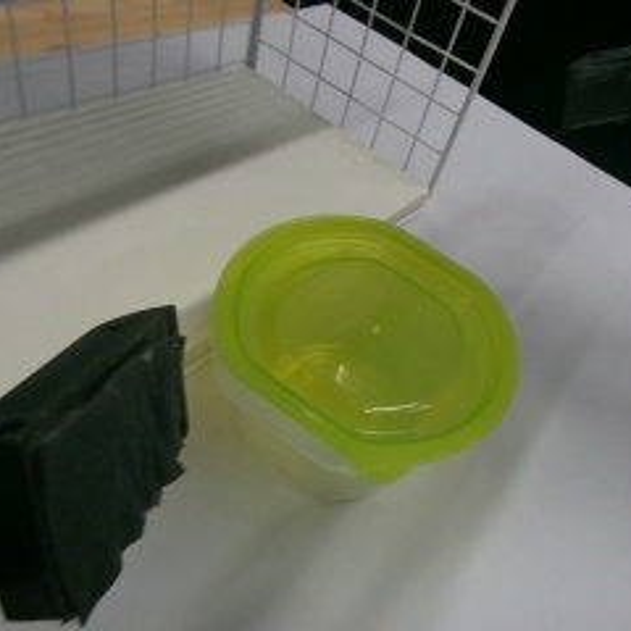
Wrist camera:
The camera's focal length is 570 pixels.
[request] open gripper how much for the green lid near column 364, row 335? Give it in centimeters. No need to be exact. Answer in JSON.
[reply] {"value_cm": 10}
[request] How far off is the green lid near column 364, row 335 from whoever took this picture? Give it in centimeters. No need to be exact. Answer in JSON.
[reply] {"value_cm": 20}
